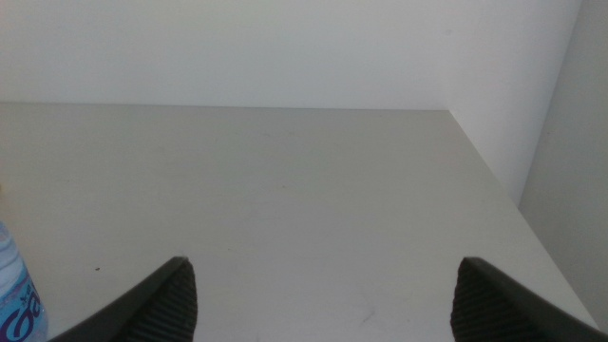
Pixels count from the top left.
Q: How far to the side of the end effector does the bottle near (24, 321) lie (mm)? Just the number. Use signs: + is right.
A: -167
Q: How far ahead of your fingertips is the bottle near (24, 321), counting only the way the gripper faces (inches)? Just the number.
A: 3.9
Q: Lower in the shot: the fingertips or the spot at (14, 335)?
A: the spot at (14, 335)
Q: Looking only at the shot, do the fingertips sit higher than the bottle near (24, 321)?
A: yes
